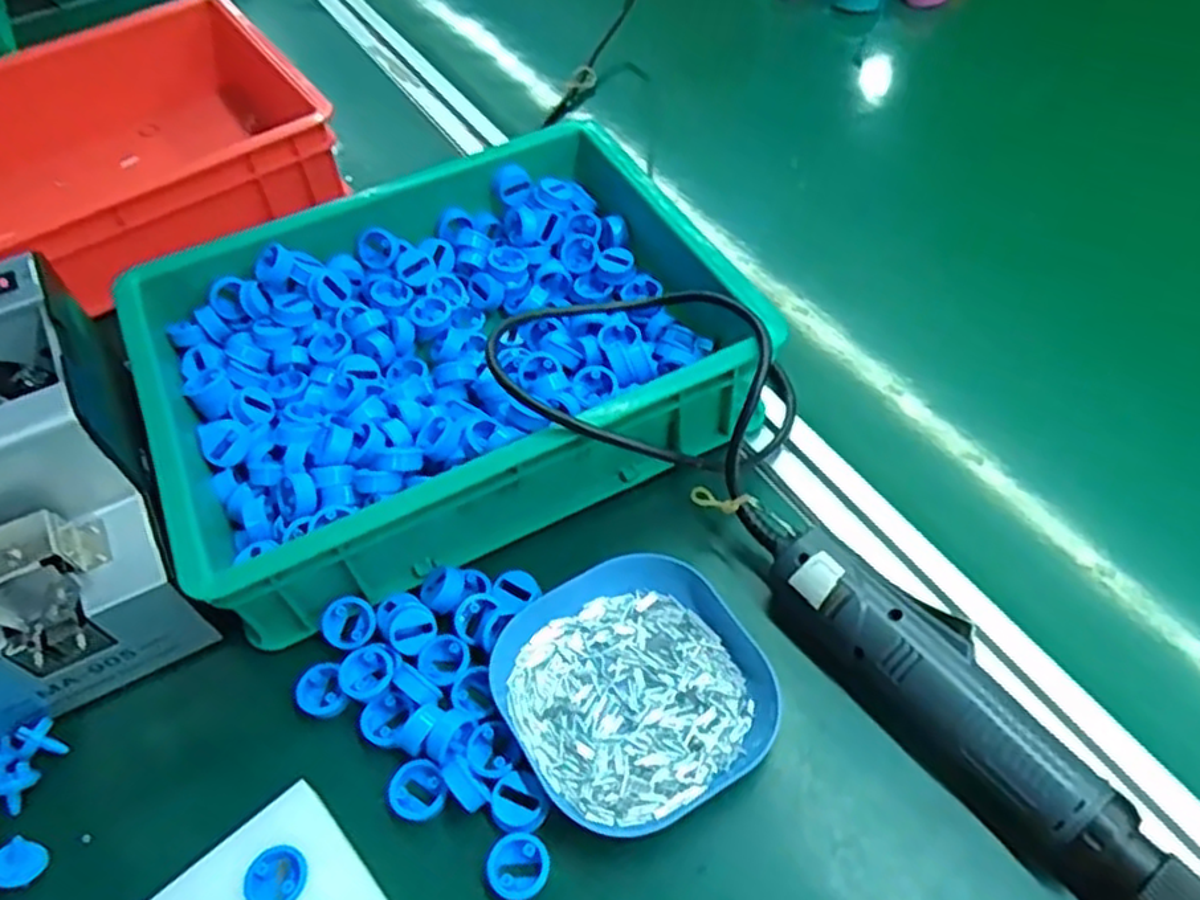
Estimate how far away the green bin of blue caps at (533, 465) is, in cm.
53.5
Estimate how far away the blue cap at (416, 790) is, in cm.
40.5
